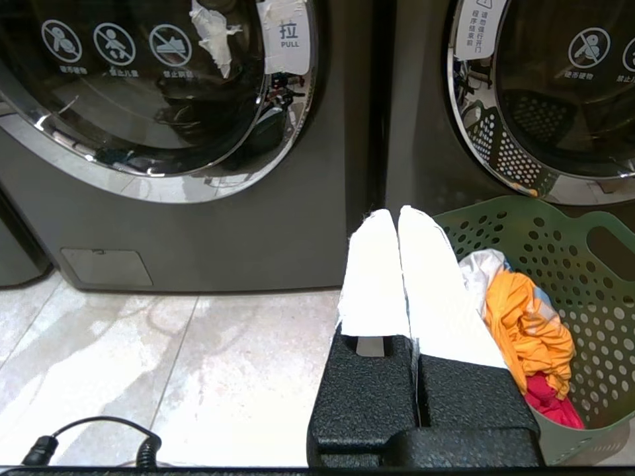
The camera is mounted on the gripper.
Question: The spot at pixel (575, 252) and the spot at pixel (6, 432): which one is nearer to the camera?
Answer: the spot at pixel (575, 252)

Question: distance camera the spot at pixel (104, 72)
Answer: 634 mm

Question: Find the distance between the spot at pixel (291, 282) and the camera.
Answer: 930 mm

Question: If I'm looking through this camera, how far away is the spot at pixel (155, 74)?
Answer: 630 mm

